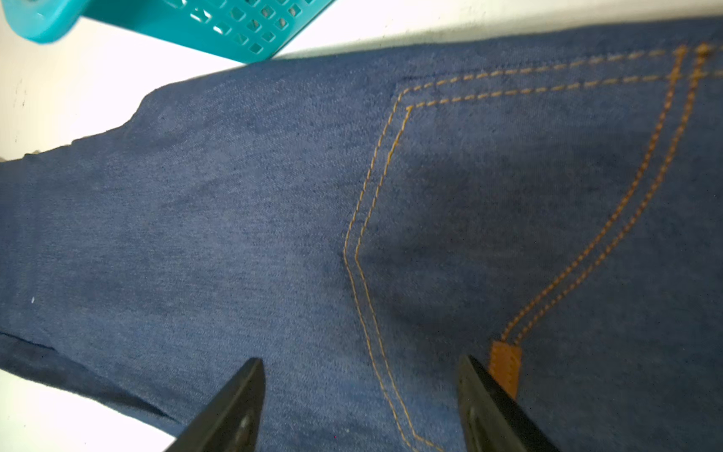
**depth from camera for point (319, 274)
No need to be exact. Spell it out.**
One hundred forty-four millimetres.

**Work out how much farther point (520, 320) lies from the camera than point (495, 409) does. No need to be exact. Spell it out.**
Forty-four millimetres.

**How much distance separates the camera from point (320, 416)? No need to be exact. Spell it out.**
One hundred forty-six millimetres.

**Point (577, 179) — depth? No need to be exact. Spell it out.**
One hundred one millimetres.

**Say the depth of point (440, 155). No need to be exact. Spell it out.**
One hundred fifteen millimetres.

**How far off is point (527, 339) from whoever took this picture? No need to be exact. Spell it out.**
One hundred fifteen millimetres.

